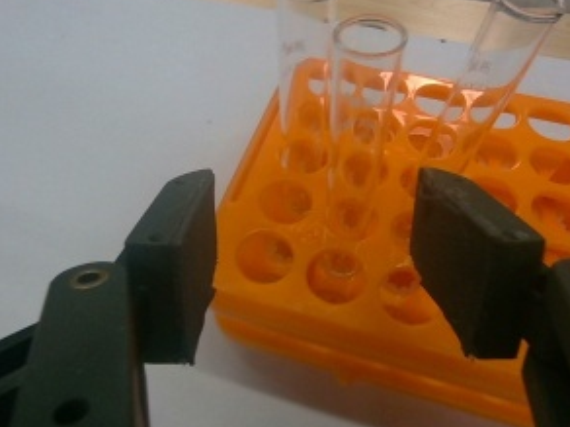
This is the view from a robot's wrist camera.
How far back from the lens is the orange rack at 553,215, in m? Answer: That's 0.145 metres.
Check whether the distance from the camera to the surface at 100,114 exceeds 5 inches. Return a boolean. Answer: True
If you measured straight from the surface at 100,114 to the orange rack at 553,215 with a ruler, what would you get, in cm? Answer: Roughly 22.5 centimetres in a straight line.
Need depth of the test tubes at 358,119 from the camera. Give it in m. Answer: Maybe 0.099 metres.
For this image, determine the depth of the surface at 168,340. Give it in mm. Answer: 79 millimetres, roughly.
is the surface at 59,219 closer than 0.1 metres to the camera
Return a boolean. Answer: False
